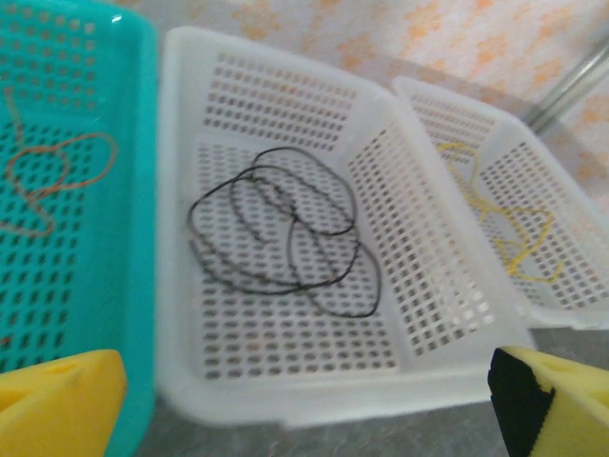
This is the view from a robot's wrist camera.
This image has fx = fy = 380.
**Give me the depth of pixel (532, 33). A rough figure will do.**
22 in.

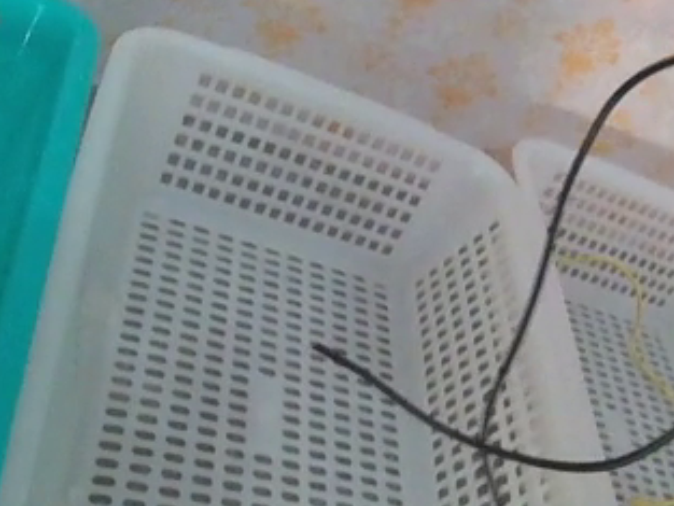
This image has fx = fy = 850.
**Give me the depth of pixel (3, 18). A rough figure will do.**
18 in.

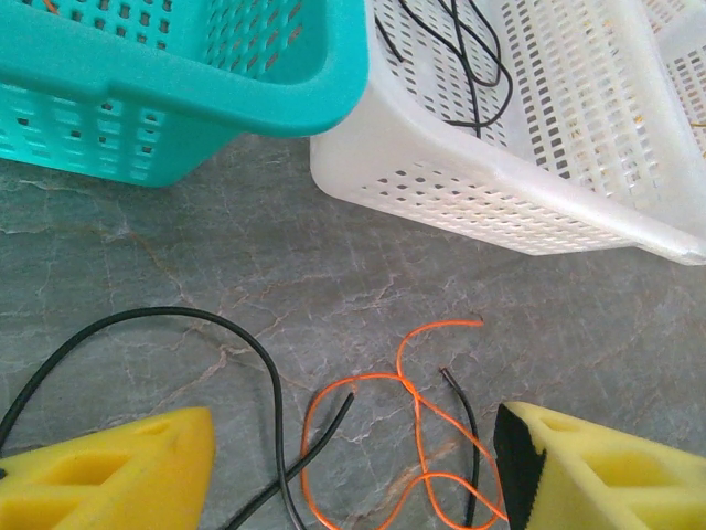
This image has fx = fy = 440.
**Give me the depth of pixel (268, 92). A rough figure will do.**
4 in.

